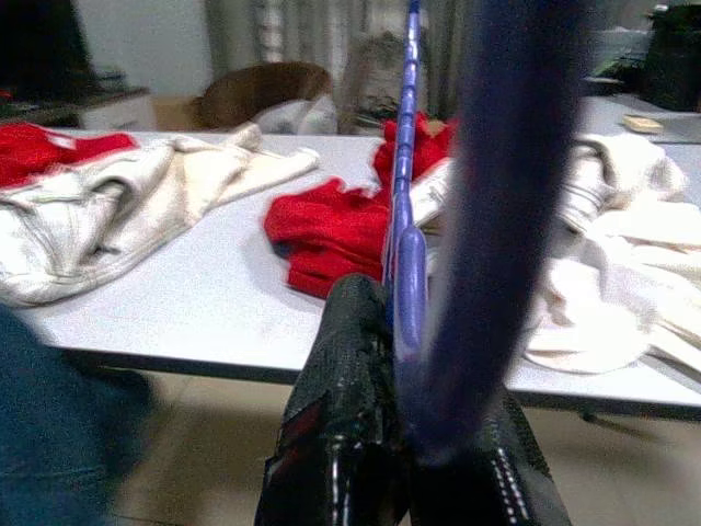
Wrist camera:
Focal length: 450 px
When you look at this picture and think about how far things are from the camera, which would you say is nearer, the spot at (475, 340) or the spot at (618, 399)?
(A) the spot at (618, 399)
(B) the spot at (475, 340)
Answer: B
What distance separates the spot at (93, 144) from the spot at (618, 399)?
(A) 1522 millimetres
(B) 338 millimetres
(C) 718 millimetres
Answer: C
What is the direct line distance between the spot at (223, 247) and the spot at (112, 356)?
(A) 240 millimetres
(B) 168 millimetres
Answer: B
depth check: the spot at (365, 191) vs the spot at (93, 144), which is farther
(A) the spot at (365, 191)
(B) the spot at (93, 144)
Answer: B
How much distance separates the camera from the spot at (326, 199)?
(A) 219 millimetres
(B) 444 millimetres
Answer: B
Can you tell how far the spot at (112, 356) is from the camera?
(A) 557 millimetres
(B) 115 millimetres
(C) 195 millimetres
(D) 329 millimetres
Answer: D
